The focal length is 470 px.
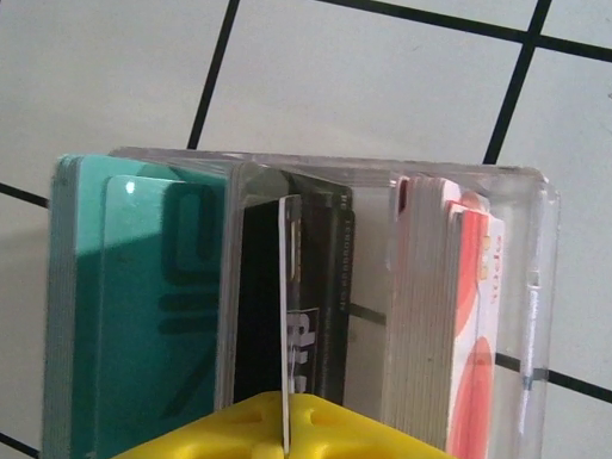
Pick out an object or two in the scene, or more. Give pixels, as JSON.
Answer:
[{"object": "clear box", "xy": [521, 259]}]

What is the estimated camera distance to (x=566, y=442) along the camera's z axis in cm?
15.1

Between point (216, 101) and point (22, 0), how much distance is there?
0.10 m

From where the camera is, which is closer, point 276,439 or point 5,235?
point 276,439

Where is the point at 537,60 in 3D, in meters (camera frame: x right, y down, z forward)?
(0.073, -0.053, 0.155)

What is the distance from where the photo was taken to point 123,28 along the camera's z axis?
177 millimetres

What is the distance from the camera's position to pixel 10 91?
18.5 centimetres

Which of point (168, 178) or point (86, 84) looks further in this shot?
point (86, 84)

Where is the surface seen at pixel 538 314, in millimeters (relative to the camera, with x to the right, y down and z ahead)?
(73, 27, 153)

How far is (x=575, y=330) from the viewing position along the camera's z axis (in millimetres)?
151

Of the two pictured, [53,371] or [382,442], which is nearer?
[382,442]

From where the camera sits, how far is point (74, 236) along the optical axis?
9.5 cm

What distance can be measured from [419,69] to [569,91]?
4.6 centimetres

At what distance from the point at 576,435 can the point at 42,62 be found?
0.766 ft

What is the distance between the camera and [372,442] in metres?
0.07

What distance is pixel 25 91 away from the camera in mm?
184

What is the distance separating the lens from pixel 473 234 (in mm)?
108

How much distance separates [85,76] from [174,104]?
0.131ft
